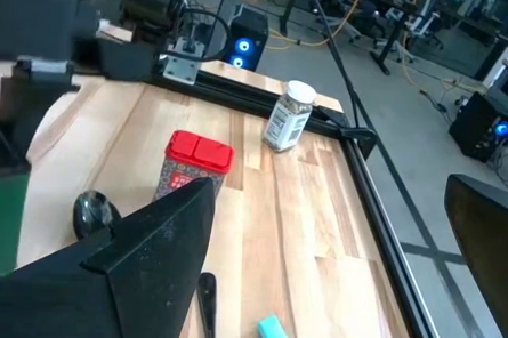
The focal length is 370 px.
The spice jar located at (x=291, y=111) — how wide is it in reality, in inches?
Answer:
2.0in
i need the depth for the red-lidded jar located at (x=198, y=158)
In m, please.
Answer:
0.367m
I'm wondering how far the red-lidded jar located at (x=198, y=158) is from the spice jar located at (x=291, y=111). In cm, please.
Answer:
21.1cm
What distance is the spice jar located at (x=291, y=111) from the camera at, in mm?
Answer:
551mm
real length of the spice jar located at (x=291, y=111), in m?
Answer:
0.112m
